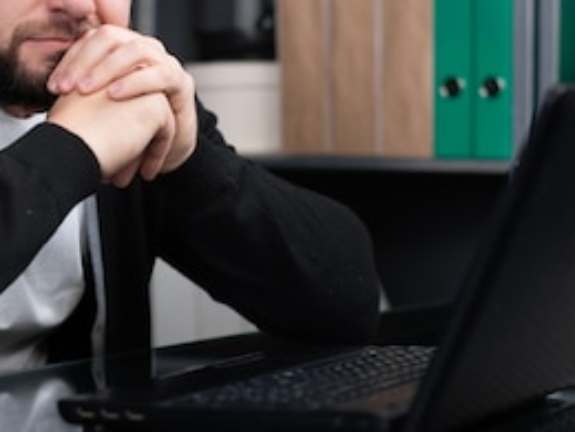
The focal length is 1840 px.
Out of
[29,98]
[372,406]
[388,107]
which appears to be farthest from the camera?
[388,107]

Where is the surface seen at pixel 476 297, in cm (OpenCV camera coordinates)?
(10, 4, 98)

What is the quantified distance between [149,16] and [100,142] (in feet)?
6.00

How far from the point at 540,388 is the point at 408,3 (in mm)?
1884

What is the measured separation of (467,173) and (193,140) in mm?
1676

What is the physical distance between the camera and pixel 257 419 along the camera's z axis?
3.42 feet

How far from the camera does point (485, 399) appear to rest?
1.09m

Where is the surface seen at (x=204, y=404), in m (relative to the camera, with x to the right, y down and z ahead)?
(-0.05, 0.11, 1.07)

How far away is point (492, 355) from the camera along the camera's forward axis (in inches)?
41.2

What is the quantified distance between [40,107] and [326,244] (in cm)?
30

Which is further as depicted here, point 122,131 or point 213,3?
point 213,3

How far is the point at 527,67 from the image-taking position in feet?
9.47

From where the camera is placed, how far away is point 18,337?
166 centimetres

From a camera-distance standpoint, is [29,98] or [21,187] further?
[29,98]

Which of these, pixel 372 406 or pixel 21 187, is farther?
pixel 21 187

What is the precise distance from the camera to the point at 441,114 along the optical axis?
299cm

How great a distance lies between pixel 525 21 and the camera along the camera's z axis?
2.88m

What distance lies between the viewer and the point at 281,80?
313 cm

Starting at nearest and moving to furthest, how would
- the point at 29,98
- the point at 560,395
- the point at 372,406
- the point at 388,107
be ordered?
the point at 372,406 → the point at 560,395 → the point at 29,98 → the point at 388,107

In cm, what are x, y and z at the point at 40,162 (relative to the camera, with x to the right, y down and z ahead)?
(-19, -4, 140)

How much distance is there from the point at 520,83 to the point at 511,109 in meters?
0.05

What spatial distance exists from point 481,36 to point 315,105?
320 mm

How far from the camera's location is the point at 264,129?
317cm
